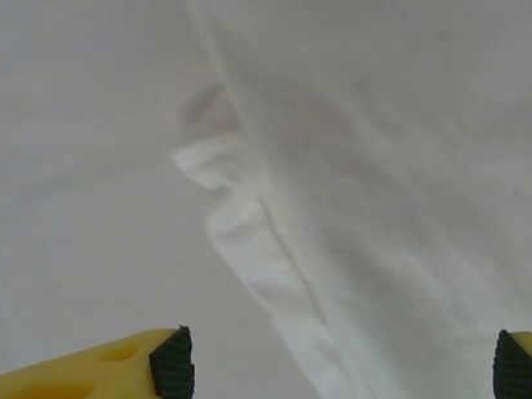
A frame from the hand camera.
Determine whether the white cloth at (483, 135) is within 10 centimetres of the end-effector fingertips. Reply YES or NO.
YES

